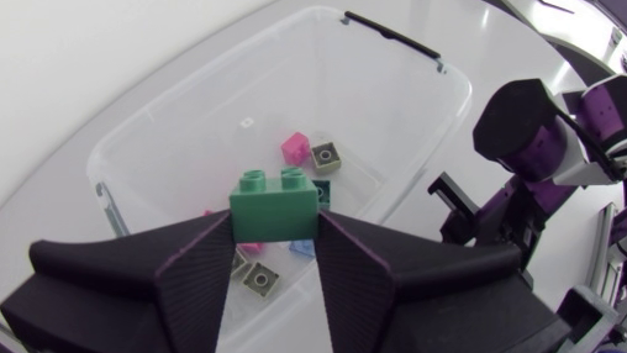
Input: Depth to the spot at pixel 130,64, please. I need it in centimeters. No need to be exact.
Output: 43 cm
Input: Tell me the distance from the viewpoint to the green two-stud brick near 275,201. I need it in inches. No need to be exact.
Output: 4 in
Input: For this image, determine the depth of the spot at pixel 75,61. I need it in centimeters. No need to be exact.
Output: 33 cm
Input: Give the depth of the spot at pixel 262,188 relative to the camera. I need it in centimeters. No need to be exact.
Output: 10 cm
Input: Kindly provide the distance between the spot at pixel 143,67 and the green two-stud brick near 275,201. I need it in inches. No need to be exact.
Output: 21 in
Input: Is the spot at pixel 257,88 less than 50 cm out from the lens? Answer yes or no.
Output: yes
